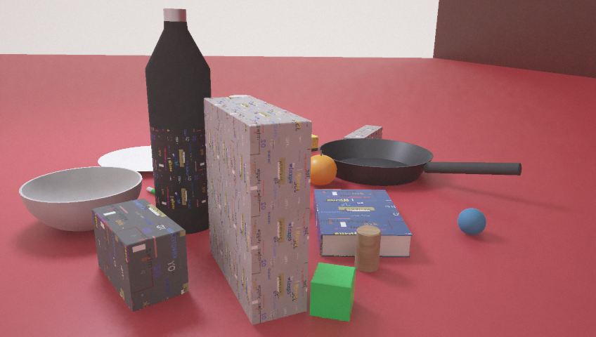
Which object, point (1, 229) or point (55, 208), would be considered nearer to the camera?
point (55, 208)

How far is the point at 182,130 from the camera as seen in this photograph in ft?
1.993

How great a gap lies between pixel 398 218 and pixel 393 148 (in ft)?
1.405

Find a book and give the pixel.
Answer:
[353, 213]

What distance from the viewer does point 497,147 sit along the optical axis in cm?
118.9

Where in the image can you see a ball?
(471, 221)

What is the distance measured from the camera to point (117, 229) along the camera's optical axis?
1.583ft

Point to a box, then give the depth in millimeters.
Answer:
(141, 252), 461 millimeters

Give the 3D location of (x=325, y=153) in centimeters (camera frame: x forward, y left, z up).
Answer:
(98.5, -5.9, 3.3)

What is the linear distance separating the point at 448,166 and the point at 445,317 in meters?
0.428

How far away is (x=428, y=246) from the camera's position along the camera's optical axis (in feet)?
2.071

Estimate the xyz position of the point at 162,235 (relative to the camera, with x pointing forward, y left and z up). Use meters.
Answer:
(0.472, 0.143, -0.071)

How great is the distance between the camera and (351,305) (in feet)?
1.561

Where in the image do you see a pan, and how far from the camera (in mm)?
(398, 158), 1030 mm

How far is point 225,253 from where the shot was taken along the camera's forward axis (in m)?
0.524

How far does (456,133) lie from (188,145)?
3.200 ft

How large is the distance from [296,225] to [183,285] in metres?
0.160

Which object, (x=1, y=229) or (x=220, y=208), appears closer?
(x=220, y=208)

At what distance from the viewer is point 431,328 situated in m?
0.455

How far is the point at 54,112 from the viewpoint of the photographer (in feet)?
5.082

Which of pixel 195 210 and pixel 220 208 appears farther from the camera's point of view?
pixel 195 210
